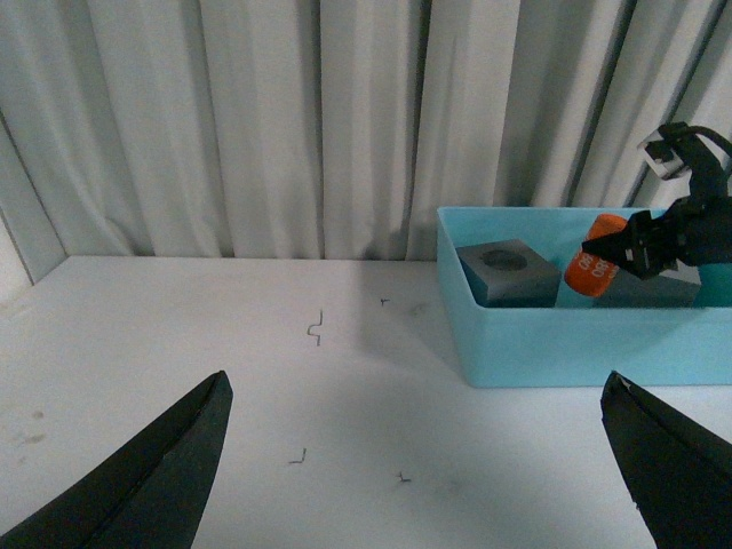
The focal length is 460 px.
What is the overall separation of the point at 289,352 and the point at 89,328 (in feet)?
0.81

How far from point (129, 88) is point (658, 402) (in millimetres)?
615

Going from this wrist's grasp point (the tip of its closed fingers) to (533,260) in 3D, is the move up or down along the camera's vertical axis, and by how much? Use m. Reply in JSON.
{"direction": "up", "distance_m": 0.045}

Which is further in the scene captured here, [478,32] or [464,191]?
[464,191]

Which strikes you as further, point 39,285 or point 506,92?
point 39,285

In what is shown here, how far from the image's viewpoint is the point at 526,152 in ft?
1.98

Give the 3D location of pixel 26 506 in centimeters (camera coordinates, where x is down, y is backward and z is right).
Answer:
(17.4, -35.2, -26.4)

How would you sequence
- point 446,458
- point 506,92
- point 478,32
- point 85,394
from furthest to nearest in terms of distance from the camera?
point 506,92, point 478,32, point 85,394, point 446,458

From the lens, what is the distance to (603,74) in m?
0.55

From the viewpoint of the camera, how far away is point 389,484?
0.37m

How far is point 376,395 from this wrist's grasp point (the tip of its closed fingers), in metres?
0.37

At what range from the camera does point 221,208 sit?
645 mm

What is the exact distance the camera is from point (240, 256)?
678 mm

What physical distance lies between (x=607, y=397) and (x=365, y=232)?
22.41 inches

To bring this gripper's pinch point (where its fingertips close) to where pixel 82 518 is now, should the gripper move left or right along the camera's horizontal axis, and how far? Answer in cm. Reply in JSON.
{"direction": "left", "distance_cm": 4.7}

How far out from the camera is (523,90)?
1.842 ft

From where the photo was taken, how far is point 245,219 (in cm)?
64.1

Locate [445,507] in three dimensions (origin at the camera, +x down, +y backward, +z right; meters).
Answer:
(0.176, -0.355, 0.062)

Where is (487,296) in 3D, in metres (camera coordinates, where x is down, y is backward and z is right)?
(0.016, -0.478, 0.127)

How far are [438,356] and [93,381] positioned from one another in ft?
1.20

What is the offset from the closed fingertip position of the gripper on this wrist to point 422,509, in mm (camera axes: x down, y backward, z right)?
(156, -251, 35)

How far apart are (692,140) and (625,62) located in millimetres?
234

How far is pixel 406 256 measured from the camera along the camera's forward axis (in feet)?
2.21

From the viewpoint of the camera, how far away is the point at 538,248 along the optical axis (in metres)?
0.63

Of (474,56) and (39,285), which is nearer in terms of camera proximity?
(474,56)

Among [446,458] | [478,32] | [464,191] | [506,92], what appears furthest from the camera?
[464,191]

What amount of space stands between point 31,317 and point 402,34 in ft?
1.82
